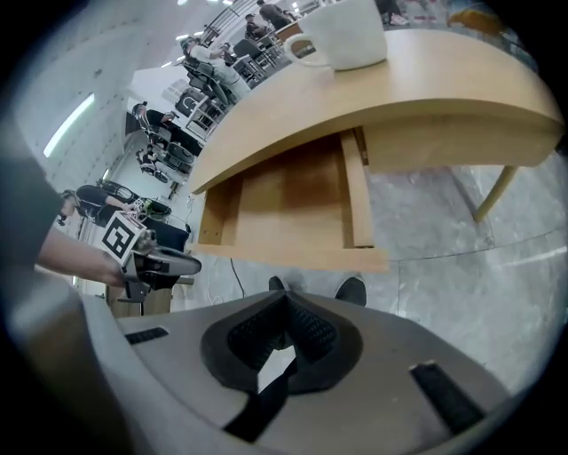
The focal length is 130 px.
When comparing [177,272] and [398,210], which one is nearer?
[177,272]

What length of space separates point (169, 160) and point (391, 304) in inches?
199.99

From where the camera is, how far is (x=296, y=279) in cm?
57.1

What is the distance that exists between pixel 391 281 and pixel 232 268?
2.975 feet

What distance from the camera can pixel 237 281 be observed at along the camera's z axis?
0.808 meters

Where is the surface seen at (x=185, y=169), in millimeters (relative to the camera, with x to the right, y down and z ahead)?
(-3126, -1648, 3503)

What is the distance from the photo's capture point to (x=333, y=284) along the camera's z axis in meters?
0.474

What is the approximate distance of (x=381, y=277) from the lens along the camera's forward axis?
0.385 meters

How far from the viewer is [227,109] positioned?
2.286 m

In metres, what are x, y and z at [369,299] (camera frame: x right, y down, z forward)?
(0.307, 0.281, 0.382)

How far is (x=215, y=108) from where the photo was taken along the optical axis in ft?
7.701

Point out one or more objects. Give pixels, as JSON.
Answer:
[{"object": "white mug", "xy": [343, 35]}]

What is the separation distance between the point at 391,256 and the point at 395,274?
0.210ft

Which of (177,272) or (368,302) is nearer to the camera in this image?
(177,272)

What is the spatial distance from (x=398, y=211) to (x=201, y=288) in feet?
4.998

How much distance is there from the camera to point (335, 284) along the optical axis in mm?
470

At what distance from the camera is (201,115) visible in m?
2.178
